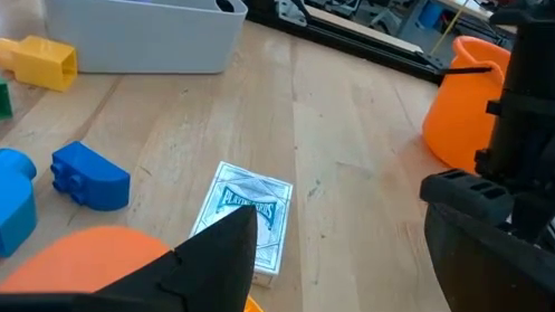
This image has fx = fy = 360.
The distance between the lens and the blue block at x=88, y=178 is 23.3 cm.
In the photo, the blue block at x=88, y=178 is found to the left of the gripper.
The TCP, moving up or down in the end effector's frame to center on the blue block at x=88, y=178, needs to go 4.0 cm down.
